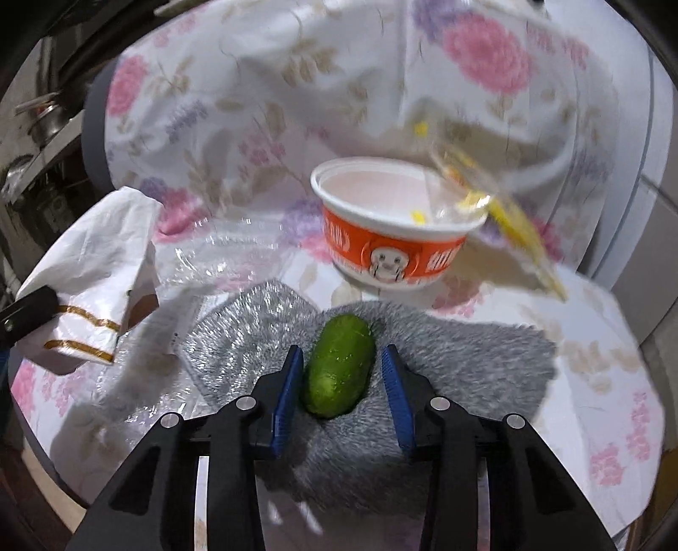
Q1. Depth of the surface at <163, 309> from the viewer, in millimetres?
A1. 193 millimetres

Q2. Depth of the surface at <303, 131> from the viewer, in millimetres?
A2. 240 millimetres

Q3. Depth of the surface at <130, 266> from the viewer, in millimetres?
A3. 119 millimetres

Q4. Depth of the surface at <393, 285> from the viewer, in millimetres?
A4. 192 millimetres

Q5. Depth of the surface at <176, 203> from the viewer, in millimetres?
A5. 301 millimetres

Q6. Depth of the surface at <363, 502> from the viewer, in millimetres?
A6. 75 millimetres

